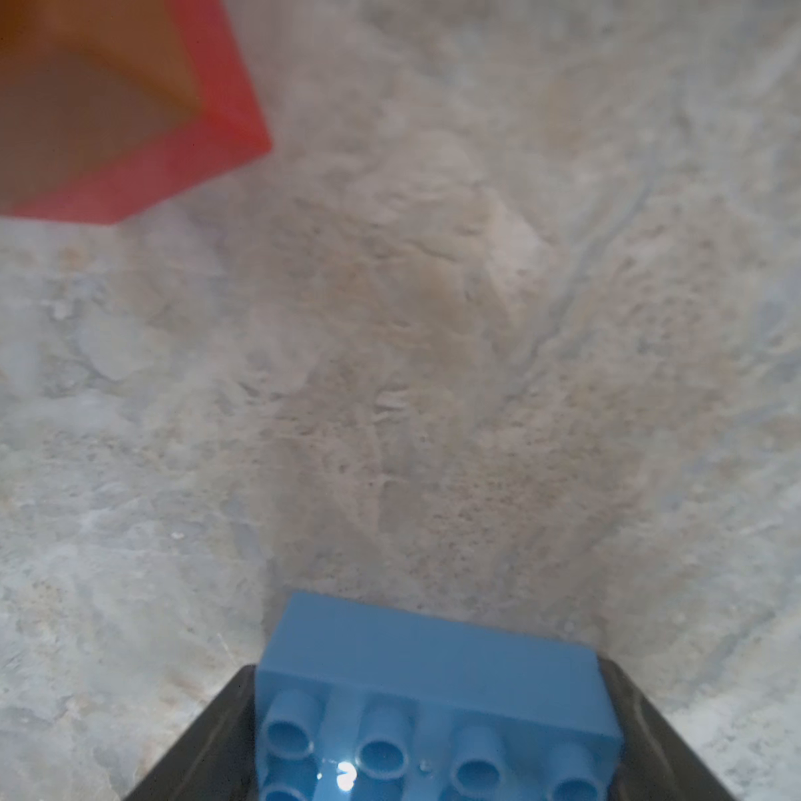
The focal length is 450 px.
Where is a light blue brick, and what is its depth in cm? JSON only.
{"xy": [457, 710], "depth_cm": 7.4}
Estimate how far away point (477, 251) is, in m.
0.071
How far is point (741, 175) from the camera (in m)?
0.065
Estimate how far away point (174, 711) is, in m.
0.113
